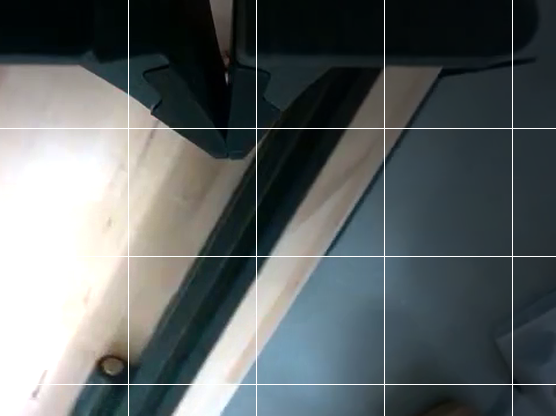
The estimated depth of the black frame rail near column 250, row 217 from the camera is 13.2 cm.
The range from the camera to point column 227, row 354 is 15.6 cm.
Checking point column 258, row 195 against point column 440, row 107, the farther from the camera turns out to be point column 440, row 107.
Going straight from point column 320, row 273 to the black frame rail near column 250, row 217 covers 101.1 cm.
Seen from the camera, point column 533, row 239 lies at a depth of 120.5 cm.
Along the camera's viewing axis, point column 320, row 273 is 111.6 cm out.
